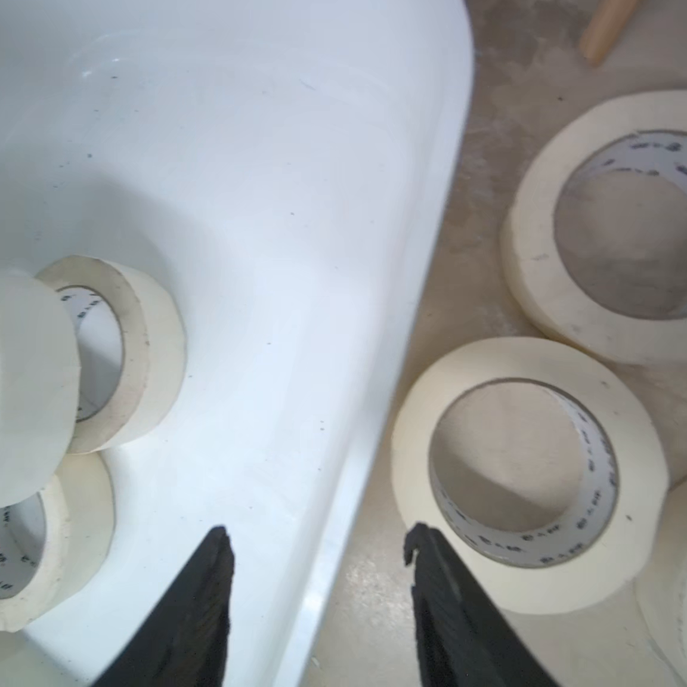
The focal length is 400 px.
Moving forward 9.2 cm along where it's aimed, does the hand stay short of the roll @ column 685, row 136? Return a boolean.
True
Tell me how to nudge the arm so it's aiming right at the roll @ column 685, row 136. Give it in centimetres. Roughly is fine.
16 cm right / 8 cm up.
